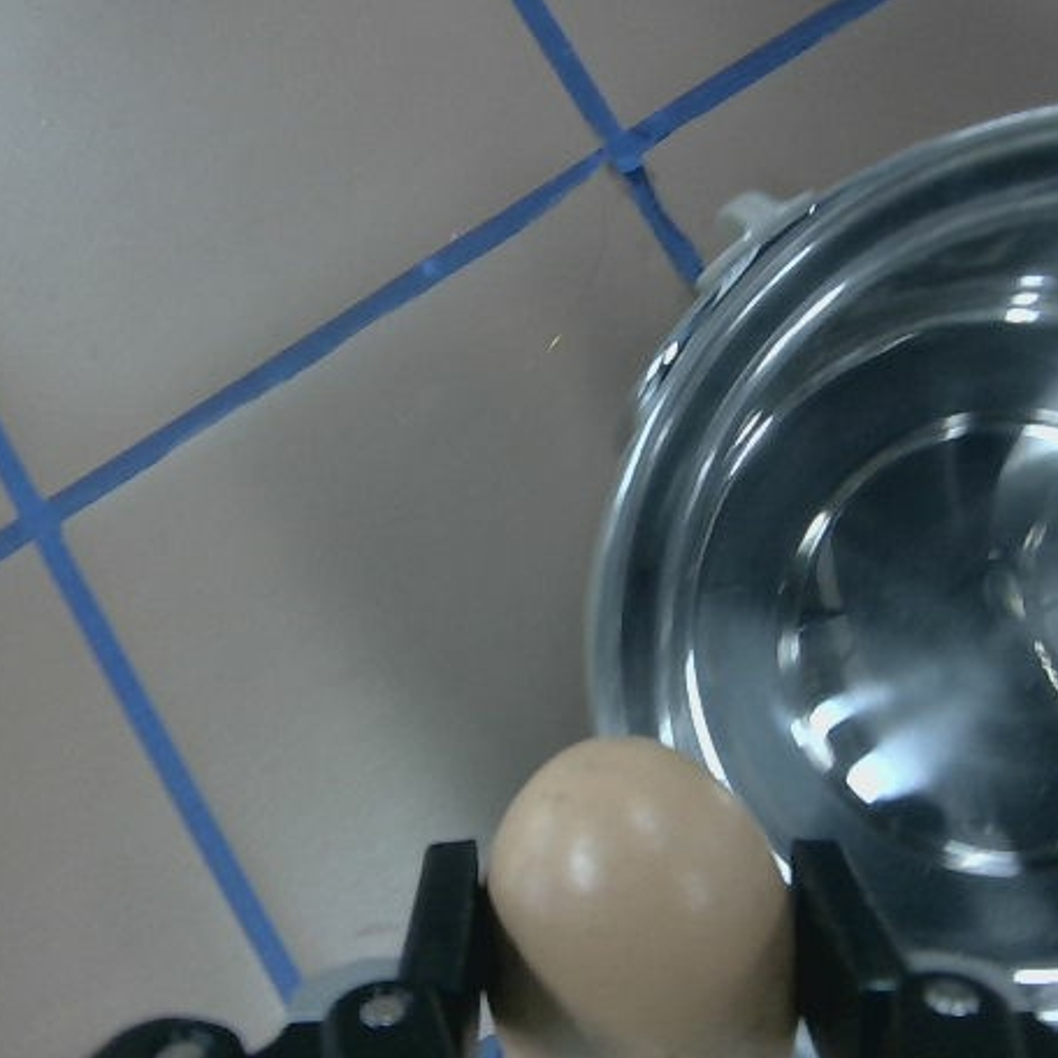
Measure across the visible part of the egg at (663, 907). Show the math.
Physical size ≈ 3.8 cm
Edge pixels: (493, 907), (790, 907)
Size in the image = 790 - 493 = 297 px
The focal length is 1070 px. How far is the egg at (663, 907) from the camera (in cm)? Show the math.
Distance = focal length × physical size / size in the image = 1070 × 3.8 / 297 = 13.7 cm
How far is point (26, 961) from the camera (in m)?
0.366
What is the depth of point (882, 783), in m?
0.312
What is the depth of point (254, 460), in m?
0.370
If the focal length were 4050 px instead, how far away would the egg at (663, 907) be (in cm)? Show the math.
Distance = focal length × physical size / size in the image = 4050 × 3.8 / 297 = 51.8 cm
